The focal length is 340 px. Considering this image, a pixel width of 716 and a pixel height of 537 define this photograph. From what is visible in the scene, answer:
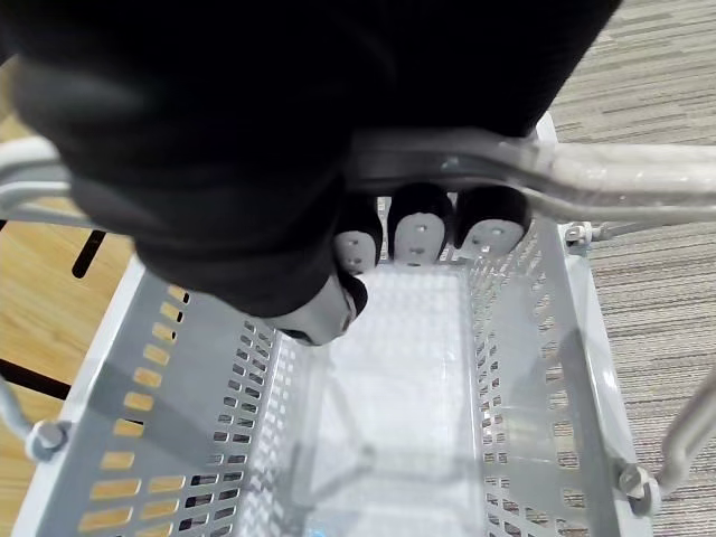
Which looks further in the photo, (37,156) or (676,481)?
(676,481)

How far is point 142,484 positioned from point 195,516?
76mm

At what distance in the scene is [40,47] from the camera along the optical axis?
0.038m

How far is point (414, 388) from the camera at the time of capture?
0.347m

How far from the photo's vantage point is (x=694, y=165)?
0.069 meters

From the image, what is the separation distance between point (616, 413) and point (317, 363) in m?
0.281

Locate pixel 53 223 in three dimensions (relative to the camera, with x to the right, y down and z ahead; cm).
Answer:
(-7.8, -1.5, 8.8)

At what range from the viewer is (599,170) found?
0.071 m

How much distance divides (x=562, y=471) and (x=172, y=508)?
236mm

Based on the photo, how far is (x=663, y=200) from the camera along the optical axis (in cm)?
7.2

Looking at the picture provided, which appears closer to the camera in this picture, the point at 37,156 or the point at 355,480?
the point at 37,156

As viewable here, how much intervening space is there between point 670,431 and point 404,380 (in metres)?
0.247

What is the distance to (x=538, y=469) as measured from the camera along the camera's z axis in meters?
0.188

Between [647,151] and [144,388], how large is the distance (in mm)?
243

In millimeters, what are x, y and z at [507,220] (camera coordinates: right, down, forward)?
(36, -14, 76)

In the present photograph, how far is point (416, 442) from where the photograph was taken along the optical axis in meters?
0.324

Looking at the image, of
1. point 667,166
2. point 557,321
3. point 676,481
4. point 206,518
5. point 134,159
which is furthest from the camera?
point 206,518

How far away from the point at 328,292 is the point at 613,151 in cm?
7.1

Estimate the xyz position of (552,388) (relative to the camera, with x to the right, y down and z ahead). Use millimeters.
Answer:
(108, 57, 179)

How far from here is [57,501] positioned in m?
0.145

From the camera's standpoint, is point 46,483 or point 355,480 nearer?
point 46,483

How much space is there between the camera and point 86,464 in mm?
159

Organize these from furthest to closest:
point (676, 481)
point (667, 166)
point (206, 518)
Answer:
1. point (206, 518)
2. point (676, 481)
3. point (667, 166)
